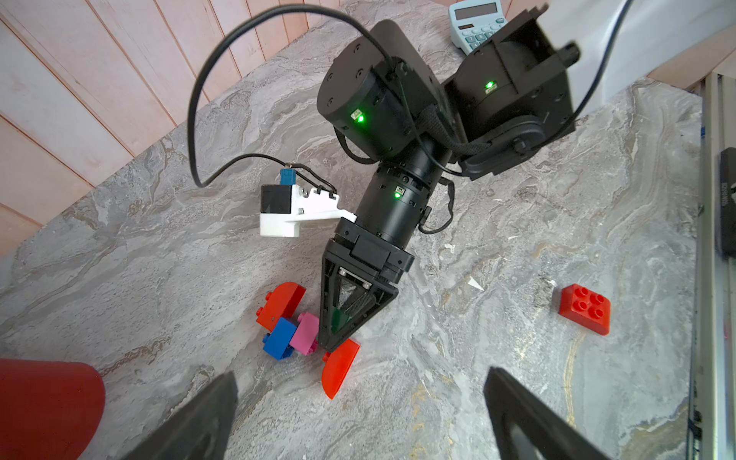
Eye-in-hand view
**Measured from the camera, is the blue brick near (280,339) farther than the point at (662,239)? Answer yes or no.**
No

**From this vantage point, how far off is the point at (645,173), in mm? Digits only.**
382

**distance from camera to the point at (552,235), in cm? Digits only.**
33.1

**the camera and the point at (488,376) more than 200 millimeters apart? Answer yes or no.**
No

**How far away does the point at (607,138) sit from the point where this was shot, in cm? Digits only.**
41.2

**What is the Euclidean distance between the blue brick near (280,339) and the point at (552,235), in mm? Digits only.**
345

